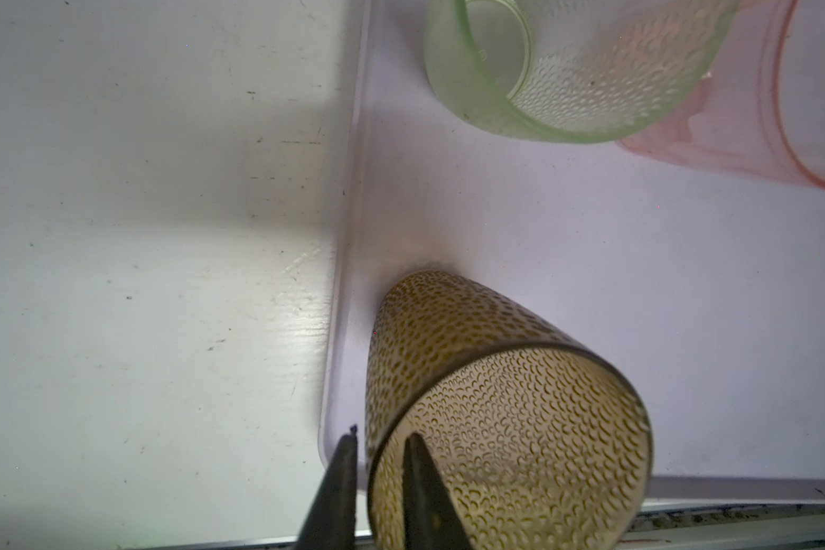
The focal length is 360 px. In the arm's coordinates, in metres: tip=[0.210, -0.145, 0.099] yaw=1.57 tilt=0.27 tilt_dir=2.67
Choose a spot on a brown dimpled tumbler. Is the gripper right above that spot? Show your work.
Brown dimpled tumbler: at (530, 420)
Where the gripper would land: (376, 454)
Error right in the image ≈ 0.060 m
Error up in the image ≈ -0.015 m (measured parallel to the ground, though from here the point appears above the landing spot)
Image right, in the arm's axes = (cos(yaw), sin(yaw)) = (cos(1.57), sin(1.57)) = (0.001, 1.000)
Image up, in the arm's axes = (-sin(yaw), cos(yaw)) = (-1.000, 0.001)
Move = error right · image right + error up · image up = 0.060 · (0.001, 1.000) + (-0.015) · (-1.000, 0.001) = (0.015, 0.060) m
Target = tip + move = (0.210, -0.145) + (0.015, 0.060) = (0.225, -0.085) m
Length of the move = √(0.015² + 0.060²) = 0.062 m
Lined up (within 0.02 m)? 0.062 ≥ 0.02, so no
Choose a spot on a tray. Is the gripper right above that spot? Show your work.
Tray: at (716, 281)
Where the gripper would land: (376, 454)
Error right in the image ≈ 0.199 m
Error up in the image ≈ 0.010 m
Image right, in the arm's axes = (cos(yaw), sin(yaw)) = (cos(1.57), sin(1.57)) = (0.001, 1.000)
Image up, in the arm's axes = (-sin(yaw), cos(yaw)) = (-1.000, 0.001)
Move = error right · image right + error up · image up = 0.199 · (0.001, 1.000) + 0.010 · (-1.000, 0.001) = (-0.010, 0.199) m
Target = tip + move = (0.210, -0.145) + (-0.010, 0.199) = (0.200, 0.054) m
Length of the move = √((-0.010)² + 0.199²) = 0.199 m
Lined up (within 0.02 m)? 0.199 ≥ 0.02, so no
